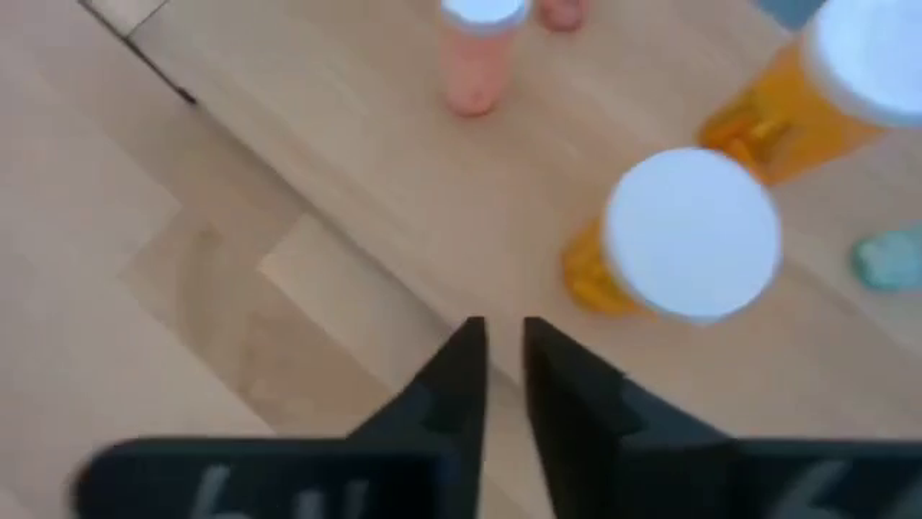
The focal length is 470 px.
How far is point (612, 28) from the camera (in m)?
0.20
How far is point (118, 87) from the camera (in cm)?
23.8
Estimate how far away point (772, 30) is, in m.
0.20
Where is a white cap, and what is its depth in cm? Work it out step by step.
Position in the image: (693, 225)
Edge pixels: (628, 172), (754, 298)
Span in pixels = sqrt((754 - 628)^2 + (298 - 172)^2) = 178 px
Physical span ≈ 4.4 cm
Distance = focal length * physical span / span in pixels = 470 * 4.4 / 178 = 11.6 cm
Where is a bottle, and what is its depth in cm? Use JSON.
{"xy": [484, 22], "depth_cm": 13.3}
